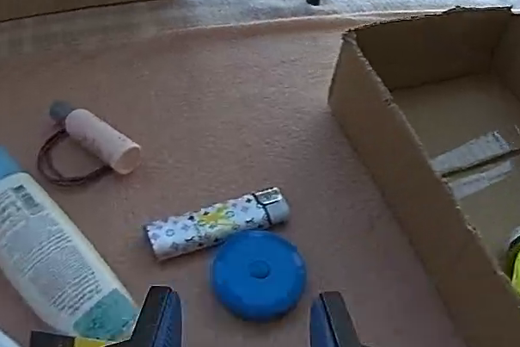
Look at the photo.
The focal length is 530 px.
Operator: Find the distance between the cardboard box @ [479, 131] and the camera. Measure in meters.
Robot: approximately 0.356 meters
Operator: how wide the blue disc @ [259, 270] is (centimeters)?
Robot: approximately 4.9 centimeters
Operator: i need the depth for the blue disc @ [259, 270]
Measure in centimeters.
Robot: approximately 27.0 centimeters
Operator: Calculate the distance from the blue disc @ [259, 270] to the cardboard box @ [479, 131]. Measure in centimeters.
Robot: approximately 19.9 centimeters
